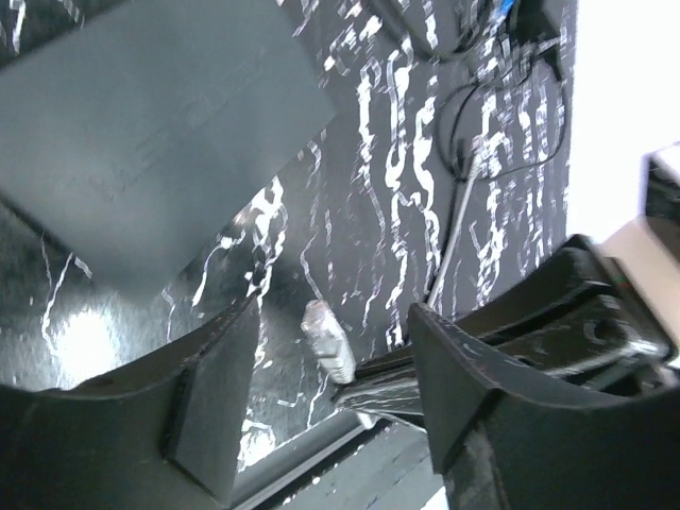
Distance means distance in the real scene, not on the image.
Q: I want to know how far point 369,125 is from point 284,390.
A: ~7.9 inches
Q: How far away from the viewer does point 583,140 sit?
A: ~25.7 inches
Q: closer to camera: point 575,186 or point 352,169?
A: point 352,169
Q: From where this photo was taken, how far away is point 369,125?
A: ~12.3 inches
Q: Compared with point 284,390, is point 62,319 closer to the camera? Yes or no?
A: yes
